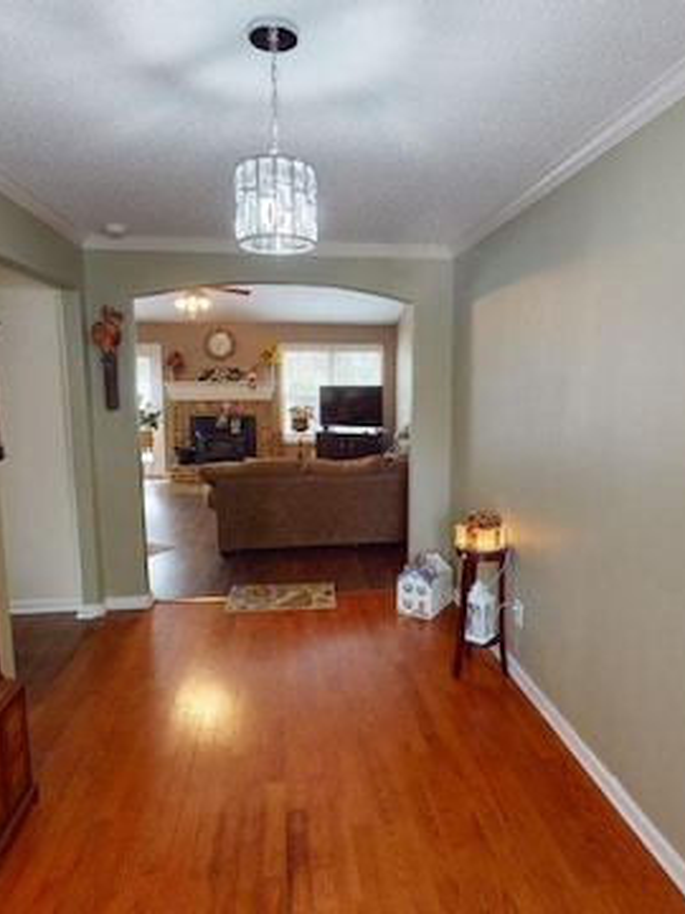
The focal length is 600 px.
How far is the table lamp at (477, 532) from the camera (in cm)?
318.2
